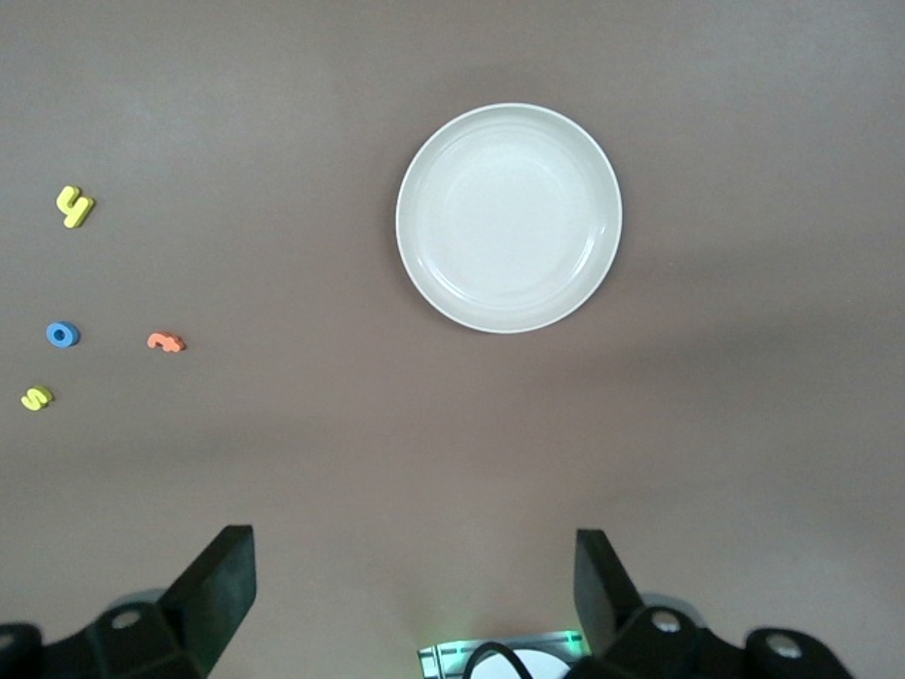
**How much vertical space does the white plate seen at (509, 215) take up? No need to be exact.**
Its top is 18mm up.

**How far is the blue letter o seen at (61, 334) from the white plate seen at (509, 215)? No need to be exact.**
About 451mm.

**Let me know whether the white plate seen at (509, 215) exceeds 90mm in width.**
Yes.

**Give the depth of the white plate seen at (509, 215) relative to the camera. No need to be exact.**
497mm.

